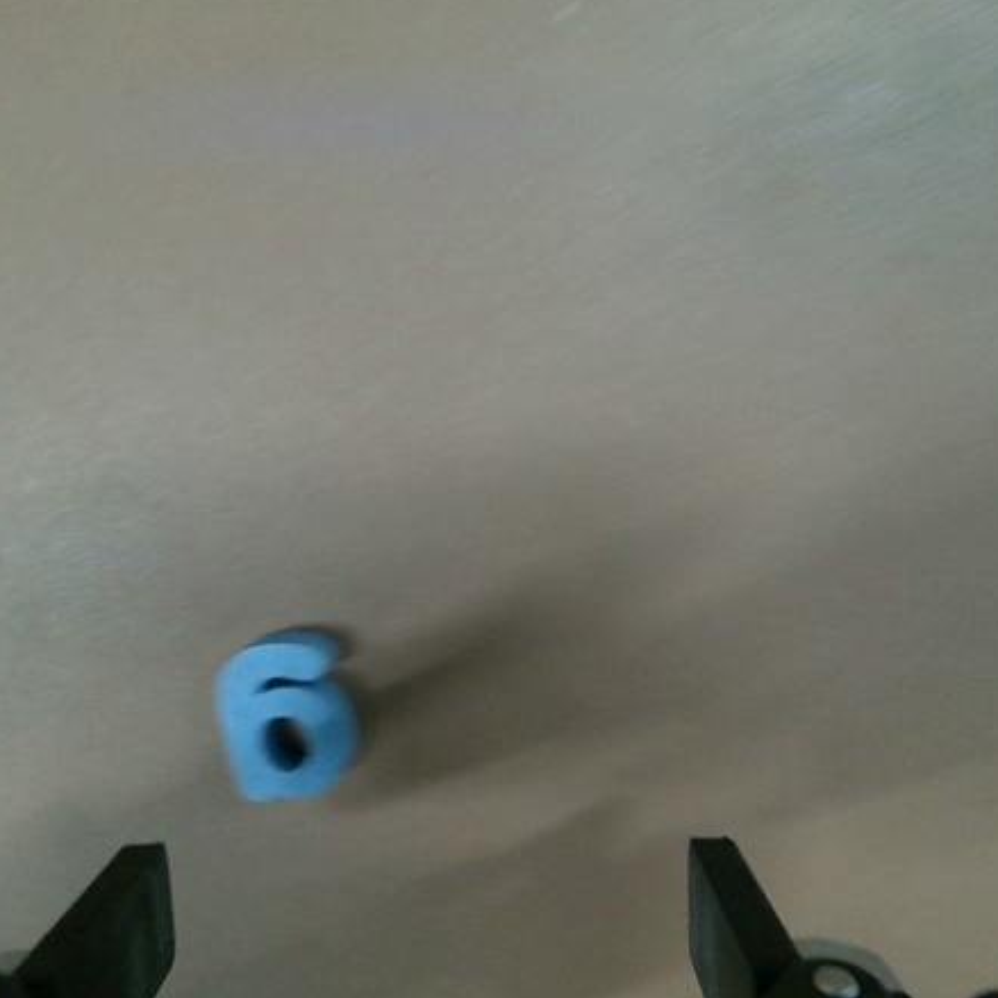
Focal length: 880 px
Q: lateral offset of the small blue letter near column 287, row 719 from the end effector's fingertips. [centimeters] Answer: 3.0 cm to the left
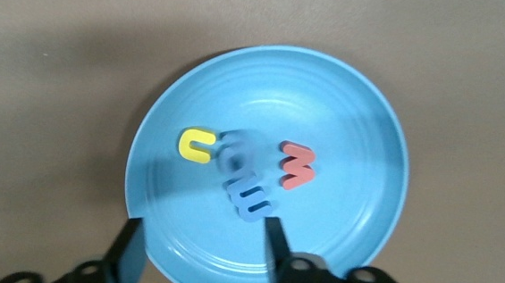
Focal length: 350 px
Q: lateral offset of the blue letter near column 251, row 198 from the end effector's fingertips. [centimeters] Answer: 3.0 cm to the right
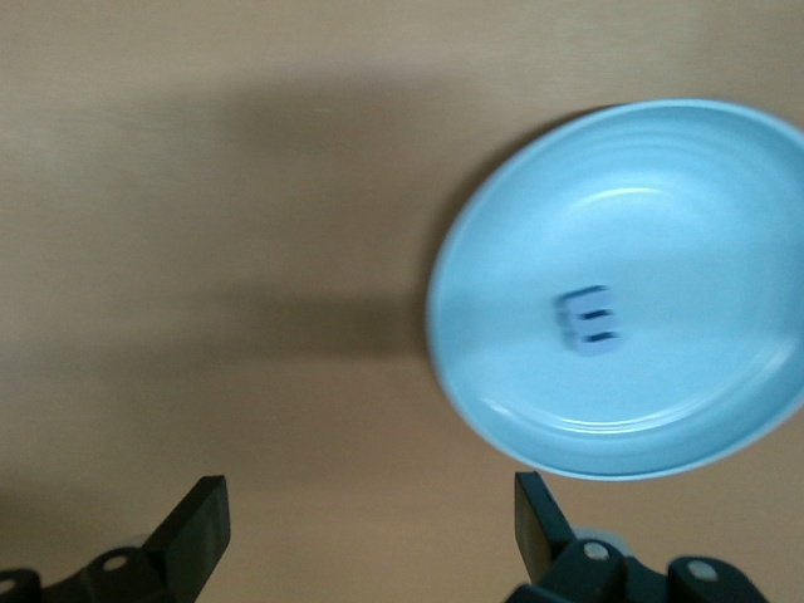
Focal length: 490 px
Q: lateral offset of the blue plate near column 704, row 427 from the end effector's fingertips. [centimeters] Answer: 17.5 cm to the right
